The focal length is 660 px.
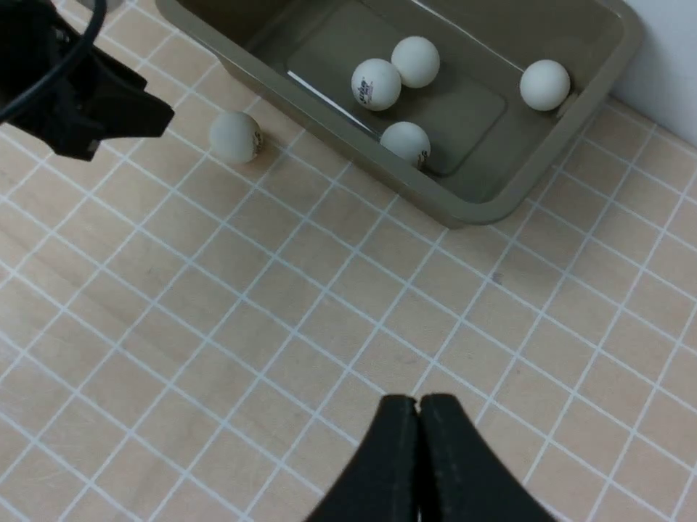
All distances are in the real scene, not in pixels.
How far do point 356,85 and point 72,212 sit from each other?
239 mm

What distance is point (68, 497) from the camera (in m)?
0.441

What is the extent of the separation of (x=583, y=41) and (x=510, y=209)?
188 mm

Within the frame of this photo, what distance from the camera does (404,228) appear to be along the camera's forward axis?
51.4 cm

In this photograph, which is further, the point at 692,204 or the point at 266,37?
the point at 266,37

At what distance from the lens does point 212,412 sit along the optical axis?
461 mm

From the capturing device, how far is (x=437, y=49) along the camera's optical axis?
1.898 ft

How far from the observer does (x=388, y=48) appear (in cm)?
57.8

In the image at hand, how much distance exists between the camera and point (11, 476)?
1.465 ft

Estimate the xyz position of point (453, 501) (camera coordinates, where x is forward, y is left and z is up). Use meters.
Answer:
(0.079, -0.013, -0.029)

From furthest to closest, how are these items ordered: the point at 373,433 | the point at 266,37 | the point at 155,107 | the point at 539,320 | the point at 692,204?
1. the point at 266,37
2. the point at 692,204
3. the point at 539,320
4. the point at 155,107
5. the point at 373,433

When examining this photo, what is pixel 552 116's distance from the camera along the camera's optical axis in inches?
21.77

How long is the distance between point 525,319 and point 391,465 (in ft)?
1.373

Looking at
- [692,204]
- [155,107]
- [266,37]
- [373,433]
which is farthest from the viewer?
[266,37]

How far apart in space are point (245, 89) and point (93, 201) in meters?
0.152

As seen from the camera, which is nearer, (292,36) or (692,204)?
(692,204)

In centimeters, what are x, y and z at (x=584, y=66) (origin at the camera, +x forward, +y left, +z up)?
(52.7, -19.2, 15.8)

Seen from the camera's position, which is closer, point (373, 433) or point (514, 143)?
point (373, 433)

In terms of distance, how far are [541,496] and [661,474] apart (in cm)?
8.7

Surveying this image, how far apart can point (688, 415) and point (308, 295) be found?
11.40 inches

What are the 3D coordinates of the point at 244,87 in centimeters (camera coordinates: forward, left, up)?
(56.2, 8.6, 14.5)

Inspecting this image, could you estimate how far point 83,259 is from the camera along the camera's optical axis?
1.651ft

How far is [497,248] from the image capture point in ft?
1.668
